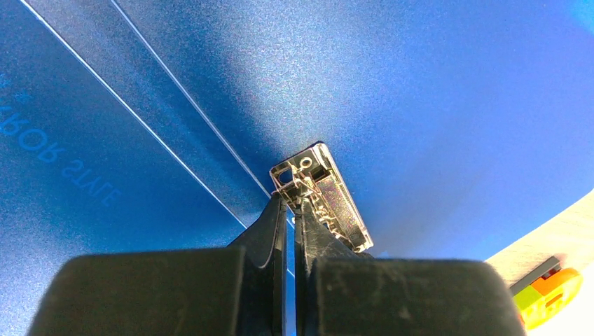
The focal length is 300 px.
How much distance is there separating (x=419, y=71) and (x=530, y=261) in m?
0.36

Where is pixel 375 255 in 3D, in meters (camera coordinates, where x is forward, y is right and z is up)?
(0.211, 0.055, -0.061)

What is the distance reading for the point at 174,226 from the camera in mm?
139

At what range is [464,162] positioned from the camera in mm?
188

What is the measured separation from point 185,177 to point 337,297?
4.14 inches

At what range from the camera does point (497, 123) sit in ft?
0.59

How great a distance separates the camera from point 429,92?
0.15 m

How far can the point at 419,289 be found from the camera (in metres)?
0.03

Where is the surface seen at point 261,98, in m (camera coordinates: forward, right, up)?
(0.122, -0.014, 0.028)

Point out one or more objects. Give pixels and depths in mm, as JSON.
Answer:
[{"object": "folder", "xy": [105, 105], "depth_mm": 104}]

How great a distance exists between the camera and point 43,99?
0.317ft

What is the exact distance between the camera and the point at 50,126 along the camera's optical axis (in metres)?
0.10

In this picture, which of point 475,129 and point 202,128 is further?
point 475,129

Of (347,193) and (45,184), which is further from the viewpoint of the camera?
(347,193)

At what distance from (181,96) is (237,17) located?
3.5 centimetres

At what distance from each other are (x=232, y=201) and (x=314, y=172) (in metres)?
0.04

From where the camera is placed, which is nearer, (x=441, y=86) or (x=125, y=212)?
(x=125, y=212)

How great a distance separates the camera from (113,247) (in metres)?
0.13
